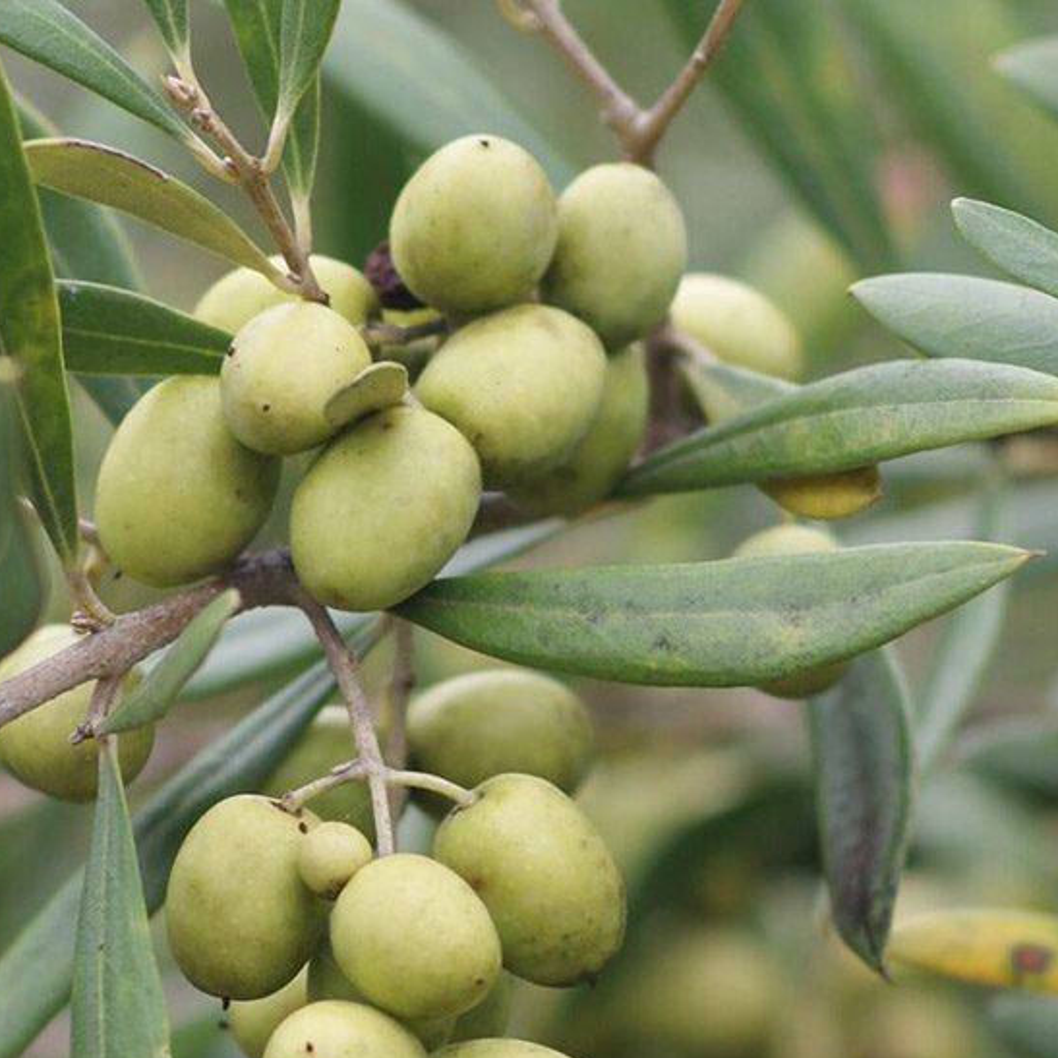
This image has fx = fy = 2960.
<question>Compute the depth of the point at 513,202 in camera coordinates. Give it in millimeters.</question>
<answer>290</answer>
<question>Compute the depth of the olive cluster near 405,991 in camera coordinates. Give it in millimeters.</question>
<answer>262</answer>
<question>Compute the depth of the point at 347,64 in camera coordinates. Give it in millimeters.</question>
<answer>378</answer>
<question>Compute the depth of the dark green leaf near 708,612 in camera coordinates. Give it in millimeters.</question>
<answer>276</answer>
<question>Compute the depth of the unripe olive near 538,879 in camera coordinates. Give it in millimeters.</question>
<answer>275</answer>
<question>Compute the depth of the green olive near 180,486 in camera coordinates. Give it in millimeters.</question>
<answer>284</answer>
